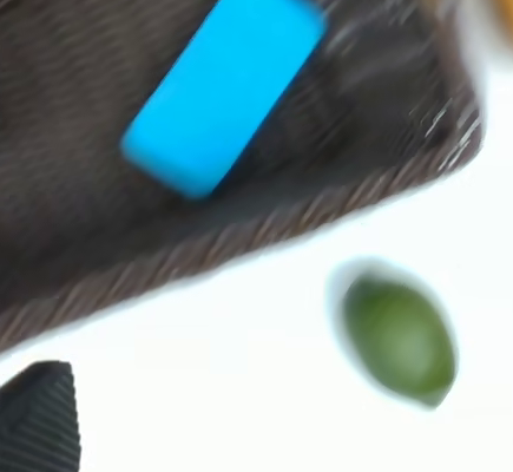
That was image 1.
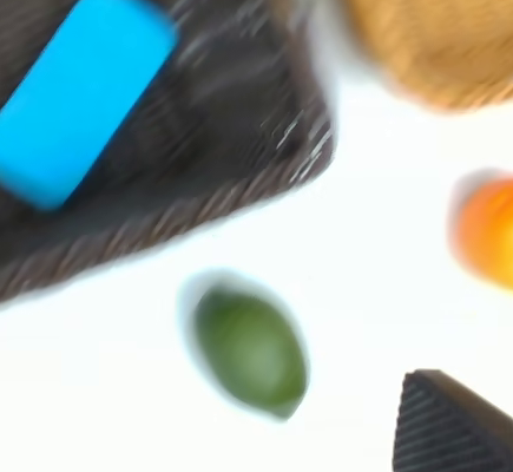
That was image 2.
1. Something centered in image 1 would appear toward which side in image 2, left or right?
left
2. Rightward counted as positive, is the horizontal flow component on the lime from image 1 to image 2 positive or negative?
negative
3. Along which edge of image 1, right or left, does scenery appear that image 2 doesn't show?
left
